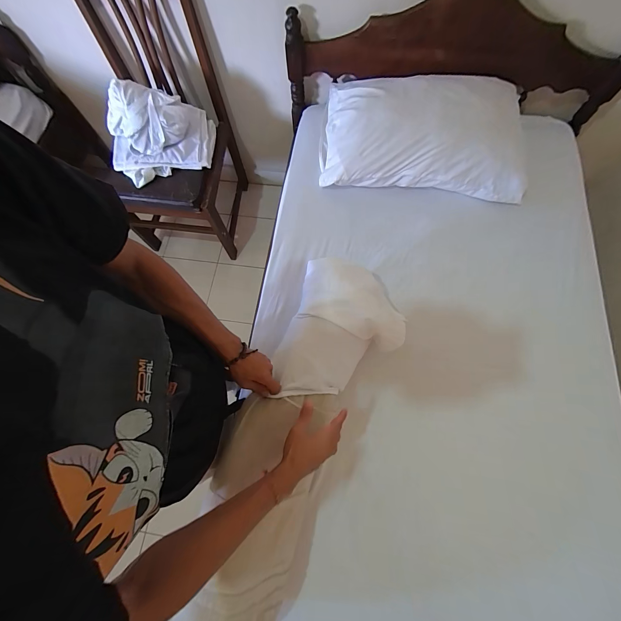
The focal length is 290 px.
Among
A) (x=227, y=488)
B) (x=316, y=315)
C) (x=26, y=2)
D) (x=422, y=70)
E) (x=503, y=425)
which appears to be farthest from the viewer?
(x=26, y=2)

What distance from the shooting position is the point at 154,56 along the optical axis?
3.750 feet

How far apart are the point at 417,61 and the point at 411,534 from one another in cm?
139.5

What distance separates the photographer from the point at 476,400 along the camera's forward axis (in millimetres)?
794

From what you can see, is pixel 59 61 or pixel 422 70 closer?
pixel 422 70

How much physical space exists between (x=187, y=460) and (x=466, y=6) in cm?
132.7

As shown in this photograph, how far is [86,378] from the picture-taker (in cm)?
25.8

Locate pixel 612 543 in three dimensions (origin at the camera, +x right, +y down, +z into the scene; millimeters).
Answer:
(608, 469, 583)

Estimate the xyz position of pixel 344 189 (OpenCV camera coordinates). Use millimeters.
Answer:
(117, -423, 1011)

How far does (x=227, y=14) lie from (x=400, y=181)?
42.04 inches

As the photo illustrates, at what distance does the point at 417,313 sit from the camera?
2.858 ft

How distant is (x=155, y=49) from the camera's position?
1.12 m

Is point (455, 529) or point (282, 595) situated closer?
point (282, 595)

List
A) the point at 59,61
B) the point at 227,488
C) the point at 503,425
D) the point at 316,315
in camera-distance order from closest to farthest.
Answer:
the point at 227,488, the point at 316,315, the point at 503,425, the point at 59,61

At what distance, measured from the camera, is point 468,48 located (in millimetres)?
923

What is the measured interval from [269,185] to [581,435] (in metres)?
1.68

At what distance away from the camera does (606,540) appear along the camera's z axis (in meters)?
0.59

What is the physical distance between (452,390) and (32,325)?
88.1 cm

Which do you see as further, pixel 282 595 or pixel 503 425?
pixel 503 425

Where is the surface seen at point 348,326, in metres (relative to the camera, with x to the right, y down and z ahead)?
(0.089, 0.036, 0.669)

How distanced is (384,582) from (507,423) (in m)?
0.47

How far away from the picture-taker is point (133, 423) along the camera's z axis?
280mm

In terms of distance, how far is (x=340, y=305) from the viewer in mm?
674
